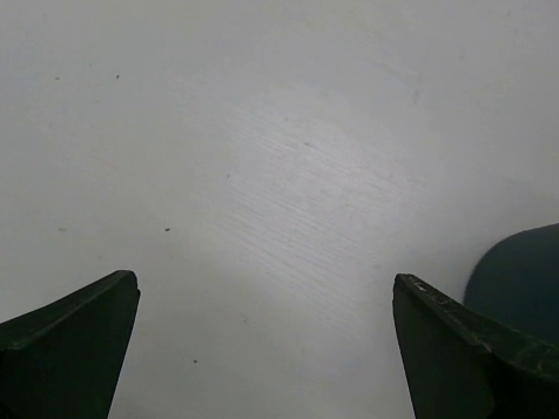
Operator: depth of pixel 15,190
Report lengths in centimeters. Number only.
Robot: 38.0
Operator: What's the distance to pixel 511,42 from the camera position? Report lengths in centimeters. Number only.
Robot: 44.1
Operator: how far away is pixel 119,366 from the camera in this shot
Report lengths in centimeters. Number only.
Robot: 13.5
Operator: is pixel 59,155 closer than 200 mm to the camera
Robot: no
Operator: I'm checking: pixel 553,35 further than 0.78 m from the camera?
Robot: no
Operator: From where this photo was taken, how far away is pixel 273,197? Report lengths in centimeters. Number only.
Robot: 40.0
